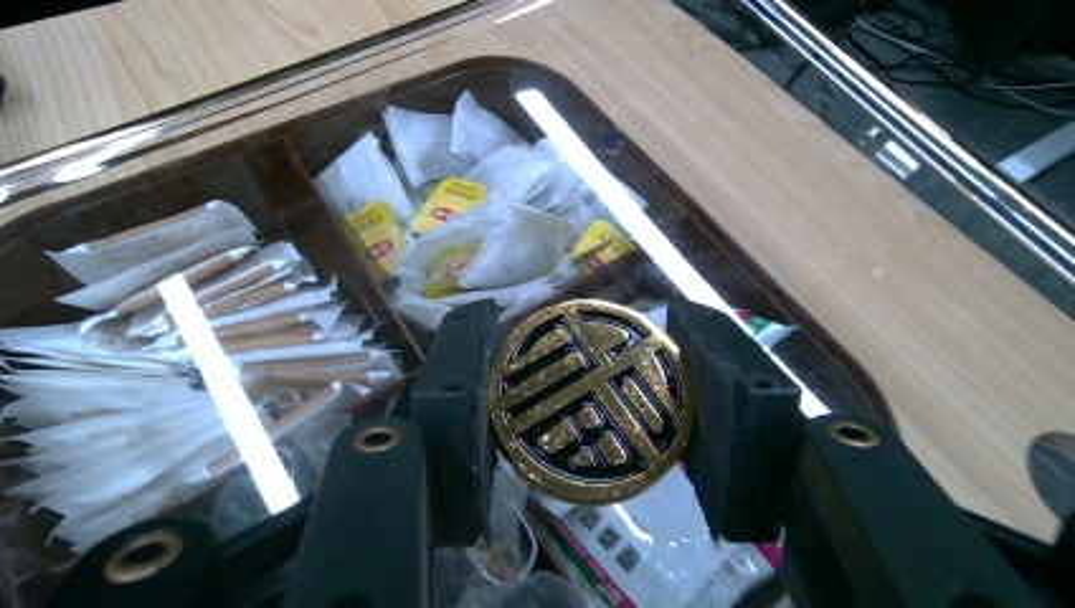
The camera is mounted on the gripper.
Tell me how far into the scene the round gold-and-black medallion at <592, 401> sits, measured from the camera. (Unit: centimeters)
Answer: The round gold-and-black medallion at <592, 401> sits about 9.0 cm away.
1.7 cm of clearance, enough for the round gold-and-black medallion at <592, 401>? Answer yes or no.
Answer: no
